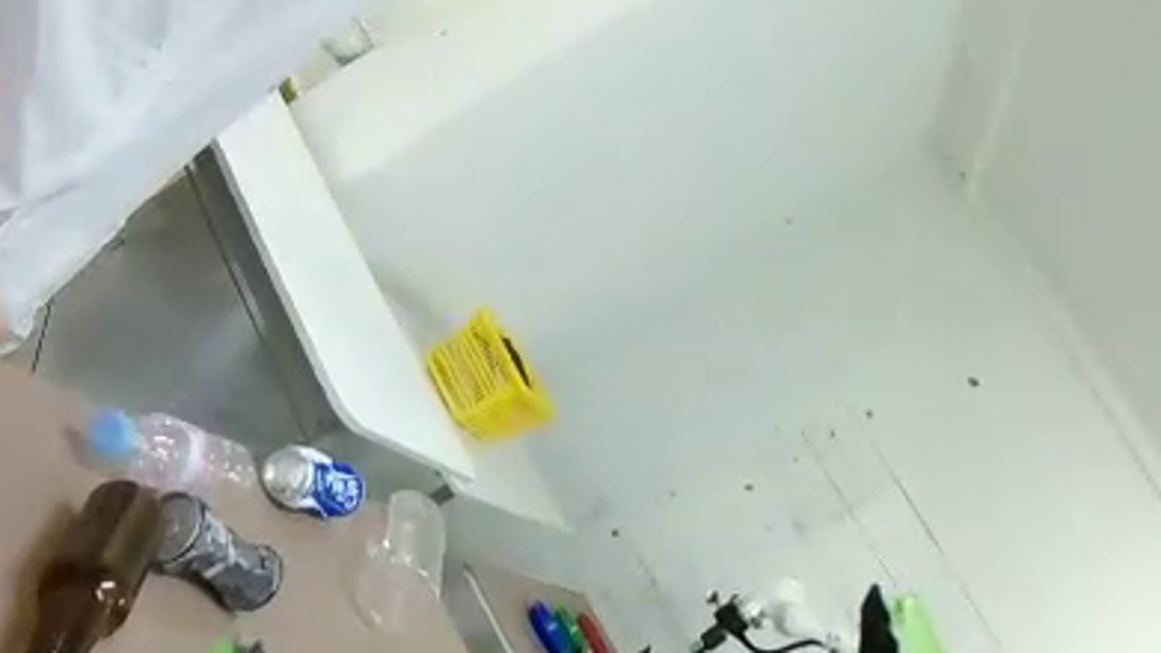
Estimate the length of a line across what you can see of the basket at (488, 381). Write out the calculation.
Physical span ≈ 26.8 cm
Edges: (452, 336), (521, 432)
Apparent span = √((521 − 452)² + (432 − 336)²) = 118 px
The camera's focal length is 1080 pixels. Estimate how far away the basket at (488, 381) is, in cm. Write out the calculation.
Distance = focal length × physical span / apparent span = 1080 × 26.8 / 118 = 245.3 cm
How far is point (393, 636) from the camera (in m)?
1.060
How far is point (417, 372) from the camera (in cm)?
194.3
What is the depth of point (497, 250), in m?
2.683
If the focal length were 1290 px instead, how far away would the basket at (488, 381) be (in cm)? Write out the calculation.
Distance = focal length × physical span / apparent span = 1290 × 26.8 / 118 = 293.0 cm
